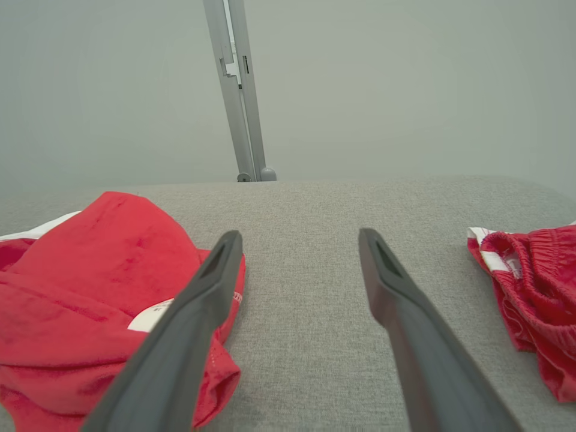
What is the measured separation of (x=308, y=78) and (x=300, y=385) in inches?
23.49

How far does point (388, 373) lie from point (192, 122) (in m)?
0.667

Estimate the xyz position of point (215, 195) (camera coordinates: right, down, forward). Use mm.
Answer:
(-102, -28, 418)

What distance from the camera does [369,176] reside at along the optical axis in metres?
0.750

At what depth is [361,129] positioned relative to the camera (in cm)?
68.2

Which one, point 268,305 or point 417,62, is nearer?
point 268,305

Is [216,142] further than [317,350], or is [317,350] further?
[216,142]

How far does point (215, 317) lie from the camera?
0.083m

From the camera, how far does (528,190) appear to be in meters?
0.385

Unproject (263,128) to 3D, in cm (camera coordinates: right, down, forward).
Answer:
(-5.8, -20.7, 70.6)

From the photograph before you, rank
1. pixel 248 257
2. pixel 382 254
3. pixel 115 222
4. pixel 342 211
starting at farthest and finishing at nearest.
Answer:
pixel 342 211
pixel 248 257
pixel 115 222
pixel 382 254

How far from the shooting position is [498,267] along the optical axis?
0.223 m

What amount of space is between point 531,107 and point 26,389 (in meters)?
0.874

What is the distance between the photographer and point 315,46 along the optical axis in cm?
59.4

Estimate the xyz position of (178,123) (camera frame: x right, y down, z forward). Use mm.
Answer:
(-261, -221, 704)

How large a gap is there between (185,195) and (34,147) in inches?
25.91

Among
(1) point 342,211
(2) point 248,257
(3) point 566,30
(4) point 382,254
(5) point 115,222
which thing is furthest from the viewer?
(3) point 566,30

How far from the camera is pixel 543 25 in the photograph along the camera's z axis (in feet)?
1.735

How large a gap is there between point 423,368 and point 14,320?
0.254 meters

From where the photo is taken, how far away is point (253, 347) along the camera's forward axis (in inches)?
8.58

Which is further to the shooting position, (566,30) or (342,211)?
(566,30)

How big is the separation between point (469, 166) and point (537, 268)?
0.582m

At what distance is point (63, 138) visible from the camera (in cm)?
75.6
